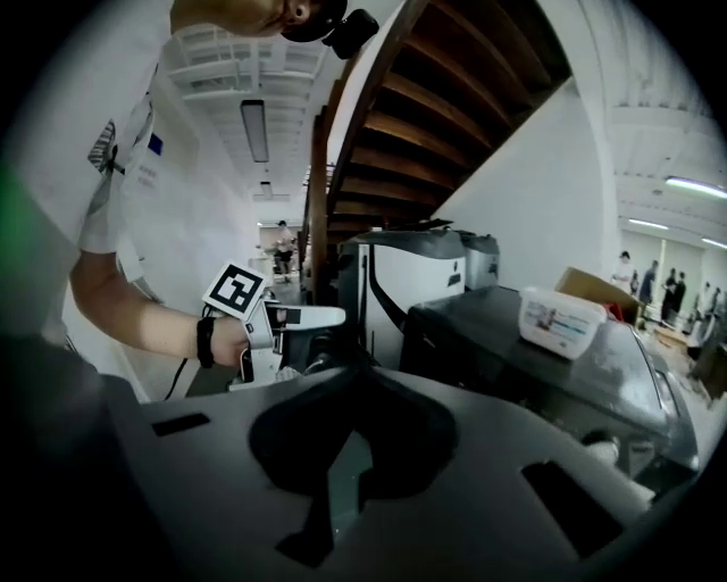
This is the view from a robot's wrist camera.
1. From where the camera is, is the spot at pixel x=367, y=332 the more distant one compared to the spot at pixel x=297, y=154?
No.
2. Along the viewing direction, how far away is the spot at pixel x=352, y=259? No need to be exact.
About 881 mm from the camera.
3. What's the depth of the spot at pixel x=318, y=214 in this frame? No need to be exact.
1475 mm, roughly.
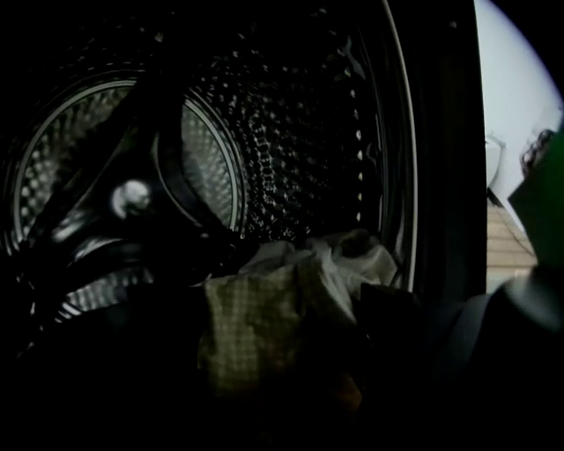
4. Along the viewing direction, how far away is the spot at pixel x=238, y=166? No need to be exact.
About 300 mm from the camera.
